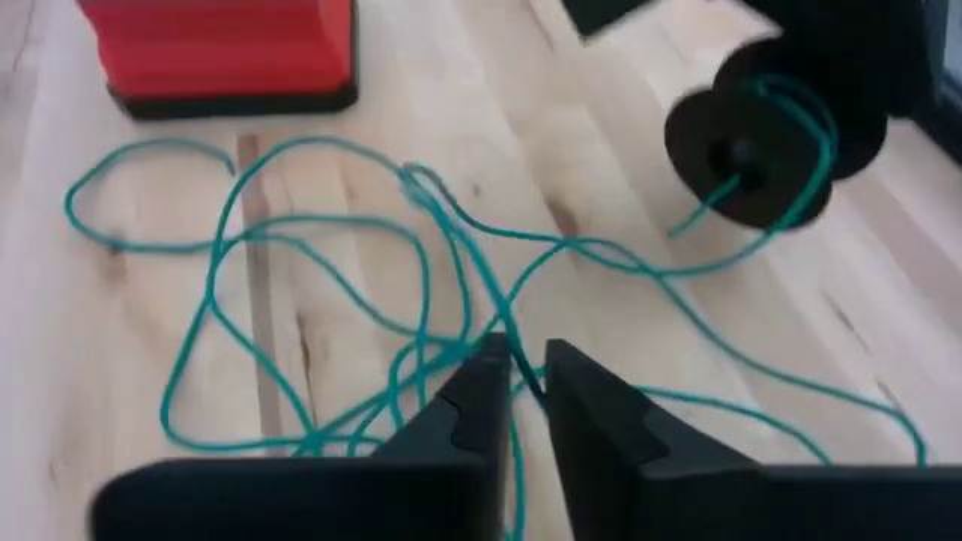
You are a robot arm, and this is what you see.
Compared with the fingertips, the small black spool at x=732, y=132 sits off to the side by 3 inches to the right.
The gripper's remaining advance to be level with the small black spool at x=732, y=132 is 3 inches.
